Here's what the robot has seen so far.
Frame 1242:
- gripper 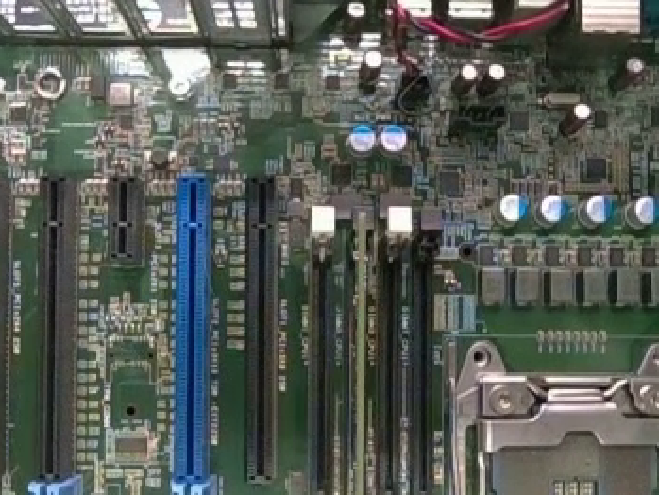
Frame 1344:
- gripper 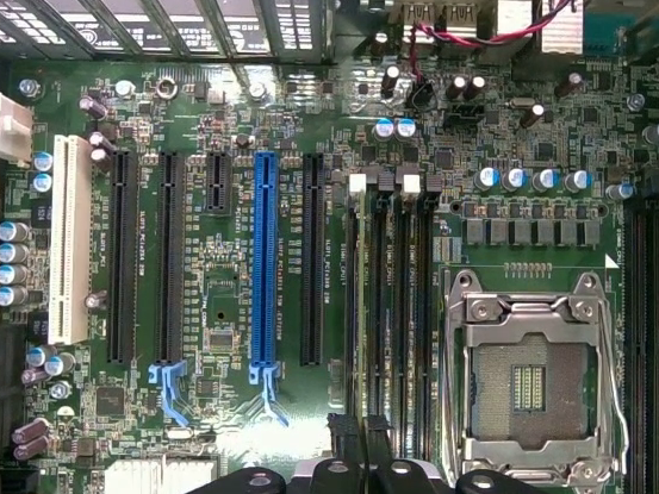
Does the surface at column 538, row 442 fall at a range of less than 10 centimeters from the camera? no
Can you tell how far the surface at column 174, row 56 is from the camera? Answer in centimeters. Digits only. 21
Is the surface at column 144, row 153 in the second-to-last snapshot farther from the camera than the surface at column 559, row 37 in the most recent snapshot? yes
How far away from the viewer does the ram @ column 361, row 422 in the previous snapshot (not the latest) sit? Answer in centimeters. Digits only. 22
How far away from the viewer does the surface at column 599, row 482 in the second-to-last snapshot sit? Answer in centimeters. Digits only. 22
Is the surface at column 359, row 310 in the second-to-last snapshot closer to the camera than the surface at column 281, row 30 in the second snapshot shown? no
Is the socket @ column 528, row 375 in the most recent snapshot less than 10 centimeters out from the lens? no
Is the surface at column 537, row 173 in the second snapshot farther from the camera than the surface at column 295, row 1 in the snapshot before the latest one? no
